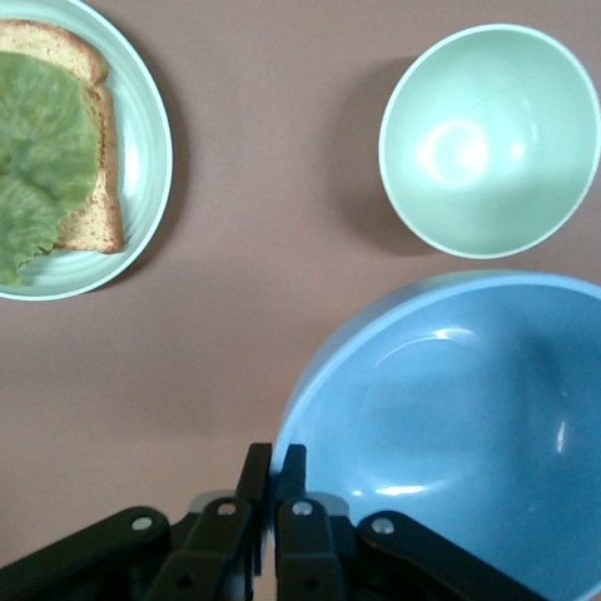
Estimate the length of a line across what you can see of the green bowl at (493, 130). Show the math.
True span ≈ 13.5 cm
Opposite edges: (490, 25), (490, 257)
Span in the image = 257 − 25 = 232 px
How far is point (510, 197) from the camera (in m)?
0.335
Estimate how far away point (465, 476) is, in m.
0.195
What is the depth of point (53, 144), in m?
0.304
